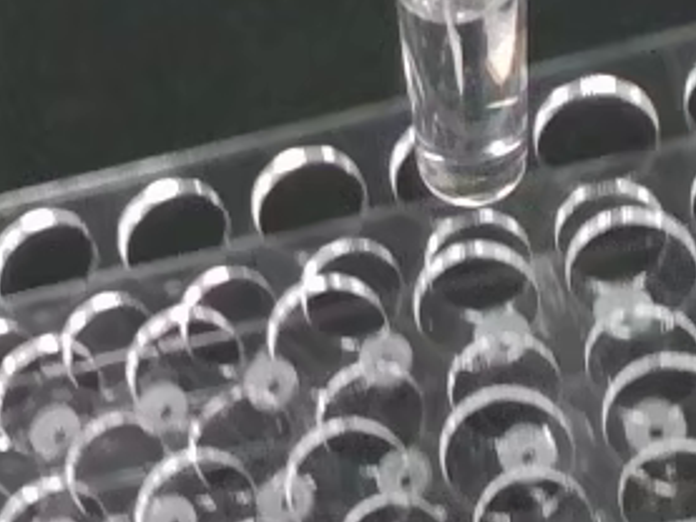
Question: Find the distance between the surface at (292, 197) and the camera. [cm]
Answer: 32.2 centimeters

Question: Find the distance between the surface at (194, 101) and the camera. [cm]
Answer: 36.3 centimeters

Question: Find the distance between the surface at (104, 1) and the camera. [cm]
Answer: 38.3 centimeters

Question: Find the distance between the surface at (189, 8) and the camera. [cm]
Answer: 37.6 centimeters

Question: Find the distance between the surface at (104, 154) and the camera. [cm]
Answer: 36.1 centimeters

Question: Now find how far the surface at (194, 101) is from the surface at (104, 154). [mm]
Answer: 25 millimeters

